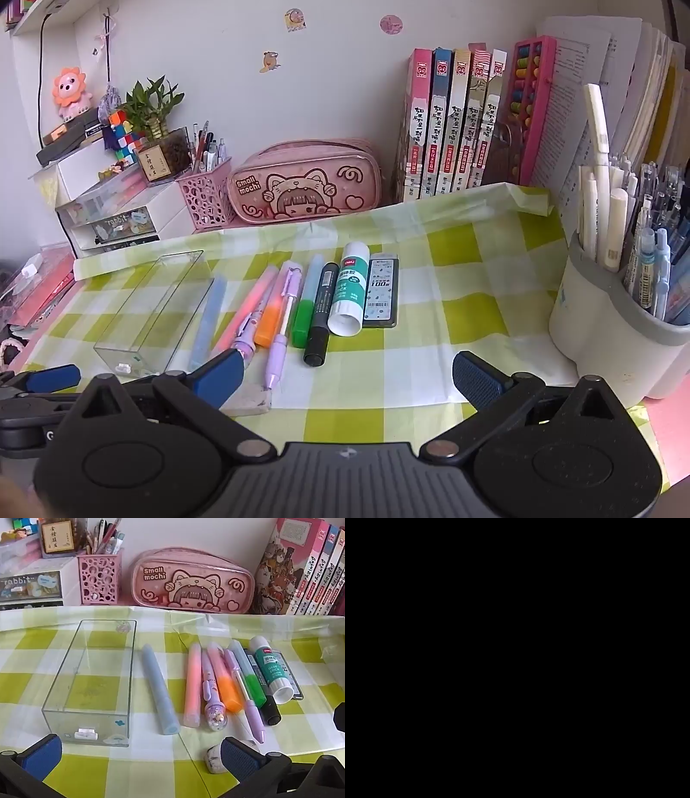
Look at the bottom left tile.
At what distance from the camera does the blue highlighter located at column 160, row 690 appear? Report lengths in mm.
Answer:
264 millimeters from the camera.
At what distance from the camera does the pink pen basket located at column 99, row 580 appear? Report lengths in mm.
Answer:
429 millimeters from the camera.
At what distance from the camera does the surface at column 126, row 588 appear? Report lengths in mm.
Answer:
491 millimeters from the camera.
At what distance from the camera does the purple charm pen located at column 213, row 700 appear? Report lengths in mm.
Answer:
250 millimeters from the camera.
